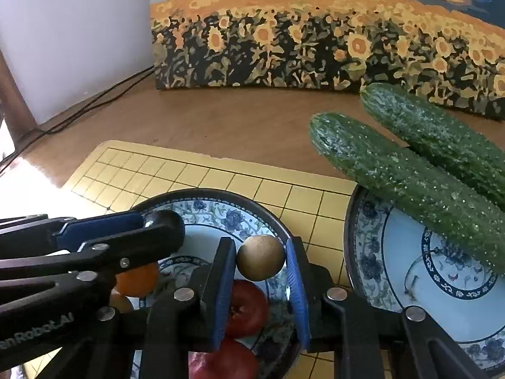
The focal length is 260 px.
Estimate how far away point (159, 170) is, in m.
0.222
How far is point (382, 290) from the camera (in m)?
0.122
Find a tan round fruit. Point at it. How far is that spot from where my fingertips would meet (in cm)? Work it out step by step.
Where the fingertips would meet: pixel (264, 249), depth ≈ 12.9 cm
Tan round fruit: pixel (260, 258), depth ≈ 11.5 cm
Forward = object depth - fingertip depth = 11.5 - 12.9 = -1.4 cm
Right of the fingertips ≈ -0.2 cm
Down from the fingertips ≈ 0.0 cm
Distance = √(forward² + right² + down²) = √((-1.4)² + (-0.2)² + 0.0²) = 1.4 cm
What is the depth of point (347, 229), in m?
0.138
